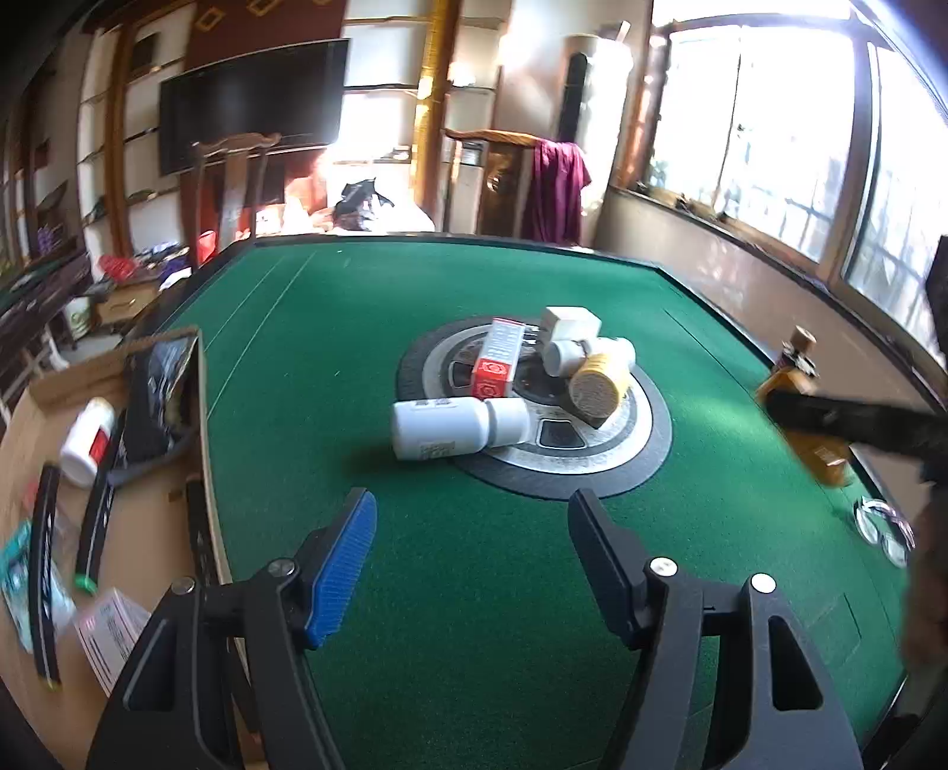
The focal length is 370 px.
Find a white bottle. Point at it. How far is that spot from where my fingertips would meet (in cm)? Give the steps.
Where the fingertips would meet: at (472, 493), depth ~ 13.1 cm
White bottle: at (429, 429), depth ~ 19.9 cm
Ahead = object depth - fingertip depth = 19.9 - 13.1 = 6.8 cm
Right of the fingertips ~ -2.3 cm
Down from the fingertips ~ -1.8 cm
Total distance = sqrt(ahead**2 + right**2 + down**2) = sqrt(6.8**2 + (-2.3)**2 + (-1.8)**2) = 7.4 cm
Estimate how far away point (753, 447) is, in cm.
26.4
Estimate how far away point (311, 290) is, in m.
0.39
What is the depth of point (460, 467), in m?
0.22
